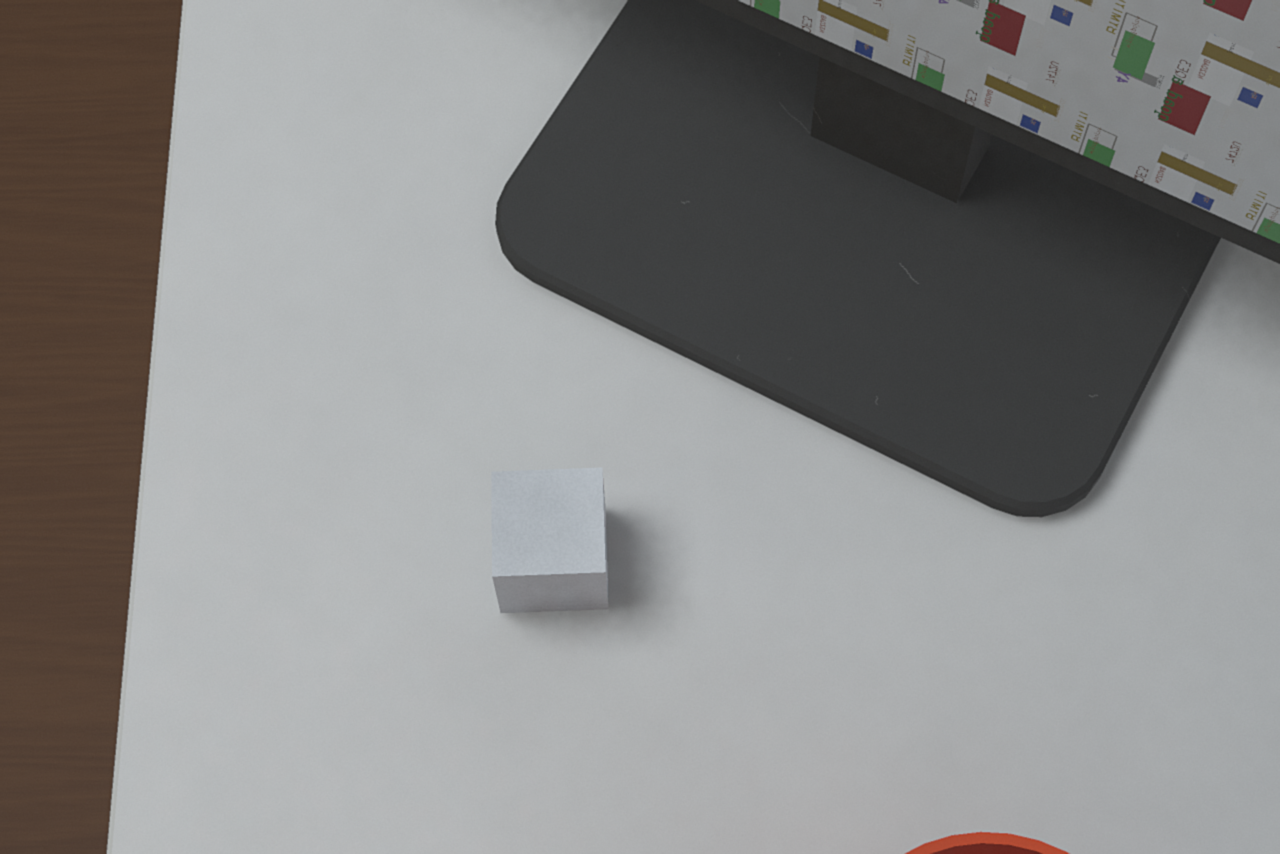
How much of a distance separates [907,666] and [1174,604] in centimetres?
8.7

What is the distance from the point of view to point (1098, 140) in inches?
24.28

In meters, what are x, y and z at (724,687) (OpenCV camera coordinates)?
(0.026, 0.080, 0.649)

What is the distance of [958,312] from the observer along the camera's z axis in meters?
0.689

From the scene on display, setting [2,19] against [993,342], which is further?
[2,19]

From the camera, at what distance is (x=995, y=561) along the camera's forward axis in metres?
0.664

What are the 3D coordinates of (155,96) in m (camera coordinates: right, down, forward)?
(-0.405, -0.276, 1.760)

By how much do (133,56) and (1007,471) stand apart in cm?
127.8

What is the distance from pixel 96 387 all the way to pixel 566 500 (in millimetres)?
1092

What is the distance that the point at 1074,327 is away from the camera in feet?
2.251

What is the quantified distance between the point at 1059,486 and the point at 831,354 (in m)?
0.084

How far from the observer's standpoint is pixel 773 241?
2.298ft

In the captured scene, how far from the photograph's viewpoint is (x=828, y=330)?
687 millimetres

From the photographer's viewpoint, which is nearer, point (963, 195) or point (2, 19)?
point (963, 195)

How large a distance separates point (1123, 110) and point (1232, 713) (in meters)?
0.188

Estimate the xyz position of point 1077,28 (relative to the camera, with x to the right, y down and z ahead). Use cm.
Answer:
(12.0, -10.9, 57.8)

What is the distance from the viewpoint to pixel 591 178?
71.1 centimetres

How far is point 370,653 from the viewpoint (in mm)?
655

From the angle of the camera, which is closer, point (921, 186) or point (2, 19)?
point (921, 186)

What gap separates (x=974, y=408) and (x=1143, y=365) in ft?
0.188

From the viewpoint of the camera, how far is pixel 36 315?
1.678 m
